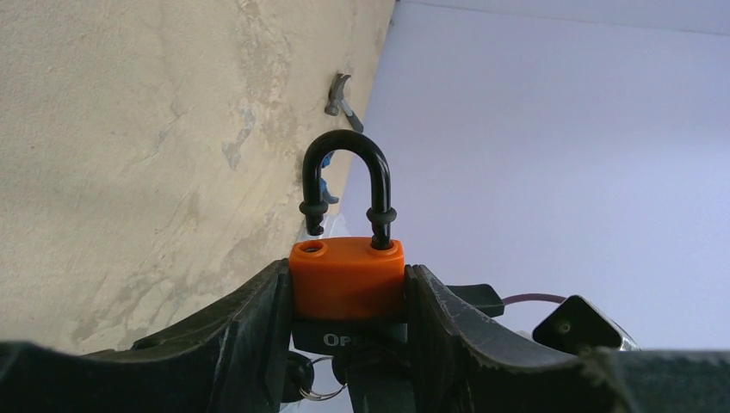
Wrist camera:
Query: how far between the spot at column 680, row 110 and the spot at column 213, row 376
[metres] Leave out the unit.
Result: 0.822
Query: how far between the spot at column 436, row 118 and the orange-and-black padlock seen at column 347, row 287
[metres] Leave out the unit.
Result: 0.630
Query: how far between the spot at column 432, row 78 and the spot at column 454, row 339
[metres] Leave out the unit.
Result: 0.722
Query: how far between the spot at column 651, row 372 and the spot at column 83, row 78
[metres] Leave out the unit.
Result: 0.250
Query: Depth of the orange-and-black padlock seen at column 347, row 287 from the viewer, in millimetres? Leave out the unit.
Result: 131
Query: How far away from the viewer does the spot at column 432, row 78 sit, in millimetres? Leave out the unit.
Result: 729
